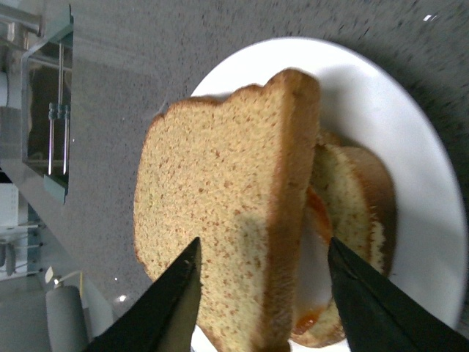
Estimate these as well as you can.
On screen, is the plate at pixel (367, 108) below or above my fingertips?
above
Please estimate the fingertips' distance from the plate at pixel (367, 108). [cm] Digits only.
7.1
